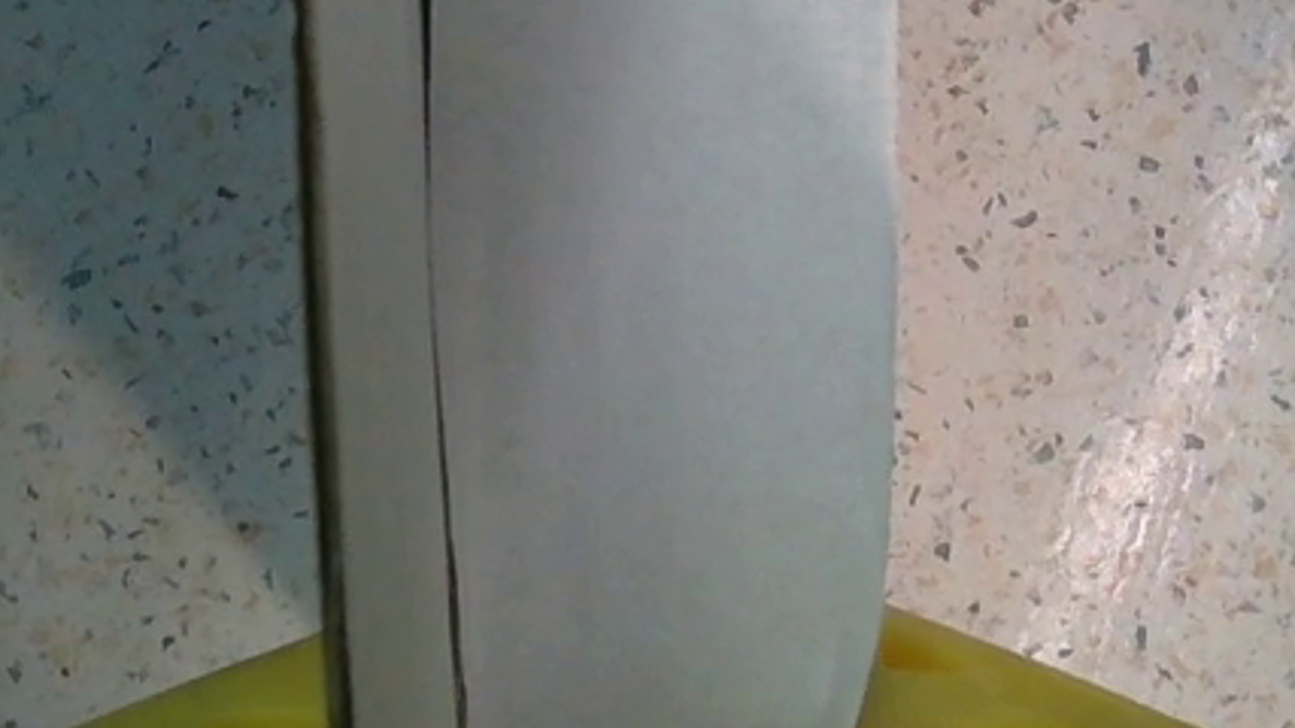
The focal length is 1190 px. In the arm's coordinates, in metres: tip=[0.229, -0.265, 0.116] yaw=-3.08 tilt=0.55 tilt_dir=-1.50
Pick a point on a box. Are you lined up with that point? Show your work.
Box: at (632, 204)
Going straight down, the gripper lands at: (646, 662)
Gap right in the picture ≈ 0.000 m
Gap up in the picture ≈ 0.033 m
Picture right, in the arm's axes = (cos(yaw), sin(yaw)) = (cos(-3.08), sin(-3.08)) = (-0.998, -0.062)
Picture up, in the arm's axes = (-sin(yaw), cos(yaw)) = (0.062, -0.998)
Move = gap right × picture right + gap up × picture up = 0.000 × (-0.998, -0.062) + 0.033 × (0.062, -0.998) = (0.002, -0.033) m
Target = tip + move = (0.229, -0.265) + (0.002, -0.033) = (0.231, -0.298) m
Distance to move = √(0.002² + (-0.033)²) = 0.033 m
Lined up (within 0.02 m)? 0.033 ≥ 0.02, so no
